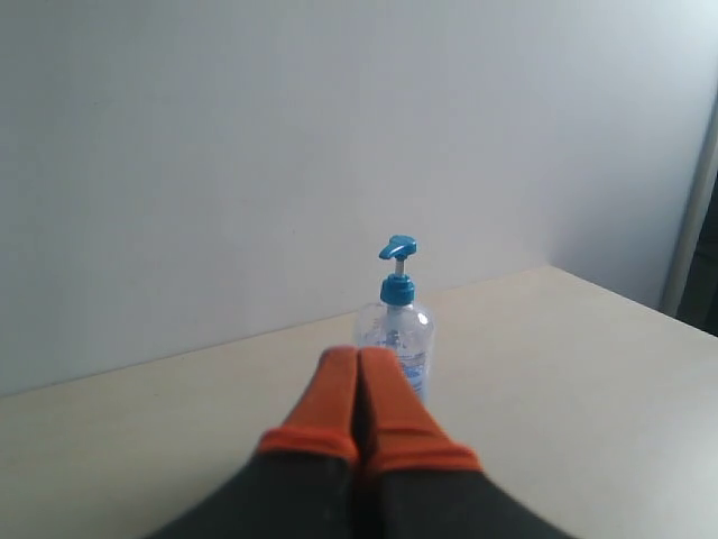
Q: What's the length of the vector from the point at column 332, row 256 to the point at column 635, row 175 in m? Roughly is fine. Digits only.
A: 0.78
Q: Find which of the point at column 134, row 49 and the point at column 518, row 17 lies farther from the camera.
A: point at column 518, row 17
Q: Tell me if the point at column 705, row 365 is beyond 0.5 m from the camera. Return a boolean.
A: true
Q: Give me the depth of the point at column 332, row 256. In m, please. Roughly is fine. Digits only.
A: 0.87
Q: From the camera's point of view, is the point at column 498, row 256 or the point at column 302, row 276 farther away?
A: point at column 498, row 256
